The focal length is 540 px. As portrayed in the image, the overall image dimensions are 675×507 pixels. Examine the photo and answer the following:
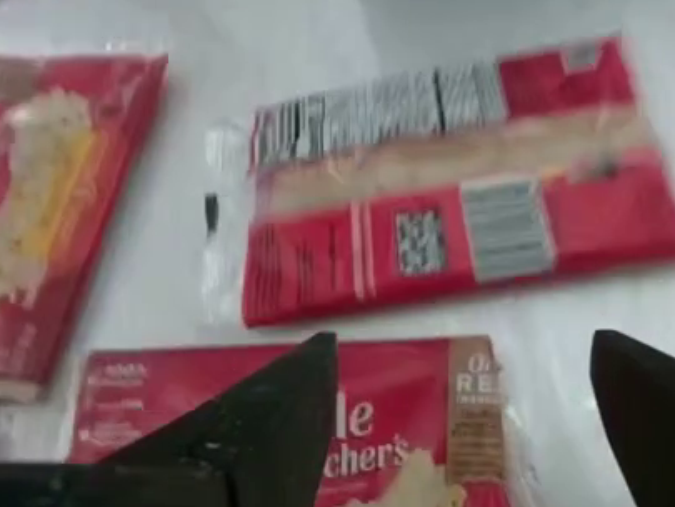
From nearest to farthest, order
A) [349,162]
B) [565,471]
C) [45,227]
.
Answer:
1. [565,471]
2. [349,162]
3. [45,227]

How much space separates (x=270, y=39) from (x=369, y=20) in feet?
0.162

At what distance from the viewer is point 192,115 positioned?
10.34 inches

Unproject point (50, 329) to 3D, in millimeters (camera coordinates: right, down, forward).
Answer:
(-109, 29, 224)

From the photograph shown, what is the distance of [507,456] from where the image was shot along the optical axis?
0.146 meters

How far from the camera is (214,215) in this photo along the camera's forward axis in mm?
220

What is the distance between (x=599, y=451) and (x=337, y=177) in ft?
0.426

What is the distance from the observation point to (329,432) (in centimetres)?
9.8

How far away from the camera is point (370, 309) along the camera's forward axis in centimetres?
18.8

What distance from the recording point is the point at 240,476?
0.207 ft

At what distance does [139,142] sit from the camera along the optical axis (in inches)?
10.19

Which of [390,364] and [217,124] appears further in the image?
[217,124]

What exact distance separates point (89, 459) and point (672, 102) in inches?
9.62

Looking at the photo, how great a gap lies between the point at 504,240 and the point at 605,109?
0.064 metres

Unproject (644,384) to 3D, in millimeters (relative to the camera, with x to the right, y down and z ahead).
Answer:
(48, 21, 79)

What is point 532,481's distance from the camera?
15.4 cm

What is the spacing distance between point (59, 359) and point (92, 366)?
34 mm

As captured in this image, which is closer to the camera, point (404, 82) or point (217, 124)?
point (404, 82)

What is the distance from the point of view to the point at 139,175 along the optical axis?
0.836 feet

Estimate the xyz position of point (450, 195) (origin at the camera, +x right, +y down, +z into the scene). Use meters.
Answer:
(0.040, -0.020, 0.187)

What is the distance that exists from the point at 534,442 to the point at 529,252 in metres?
0.060

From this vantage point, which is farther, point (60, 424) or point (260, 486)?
point (60, 424)

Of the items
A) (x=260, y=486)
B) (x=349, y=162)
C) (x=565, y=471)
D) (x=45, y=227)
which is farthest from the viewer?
(x=45, y=227)
